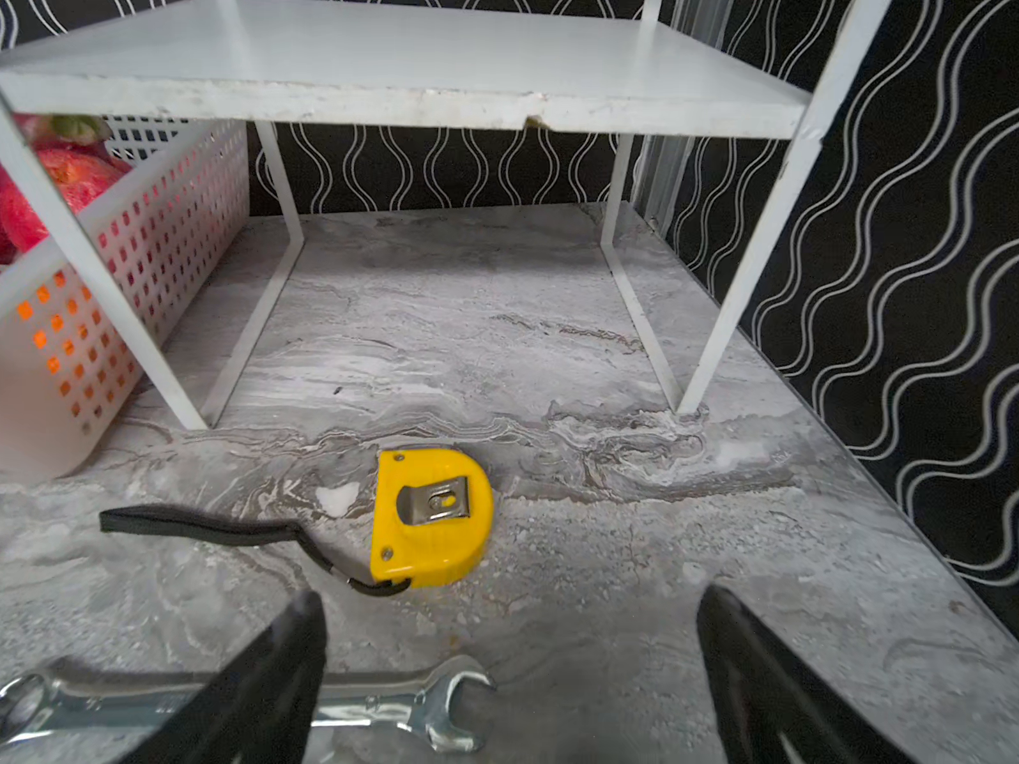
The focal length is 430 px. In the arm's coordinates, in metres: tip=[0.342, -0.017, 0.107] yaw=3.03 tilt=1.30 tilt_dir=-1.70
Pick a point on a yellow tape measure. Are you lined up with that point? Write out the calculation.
Yellow tape measure: at (432, 519)
Where the gripper would land if it went straight down: (495, 720)
Error right in the picture ≈ -0.030 m
Error up in the picture ≈ 0.063 m
Picture right, in the arm's axes = (cos(yaw), sin(yaw)) = (cos(3.03), sin(3.03)) = (-0.994, 0.111)
Picture up, in the arm's axes = (-sin(yaw), cos(yaw)) = (-0.111, -0.994)
Move = error right * picture right + error up * picture up = -0.030 * (-0.994, 0.111) + 0.063 * (-0.111, -0.994) = (0.023, -0.066) m
Goal = tip + move = (0.342, -0.017) + (0.023, -0.066) = (0.365, -0.083) m
Length of the move = sqrt(0.023^2 + (-0.066)^2) = 0.070 m
Lined up (within 0.02 m)? 0.070 >= 0.02, so no
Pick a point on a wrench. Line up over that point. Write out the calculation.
Wrench: at (388, 707)
Where the gripper would land if it went straight down: (495, 720)
Error right in the picture ≈ -0.040 m
Error up in the picture ≈ 0.004 m
Picture right, in the arm's axes = (cos(yaw), sin(yaw)) = (cos(3.03), sin(3.03)) = (-0.994, 0.111)
Picture up, in the arm's axes = (-sin(yaw), cos(yaw)) = (-0.111, -0.994)
Move = error right * picture right + error up * picture up = -0.040 * (-0.994, 0.111) + 0.004 * (-0.111, -0.994) = (0.039, -0.008) m
Goal = tip + move = (0.342, -0.017) + (0.039, -0.008) = (0.381, -0.025) m
Length of the move = sqrt(0.039^2 + (-0.008)^2) = 0.040 m
Lined up before moving (within 0.02 m)? 0.040 >= 0.02, so no
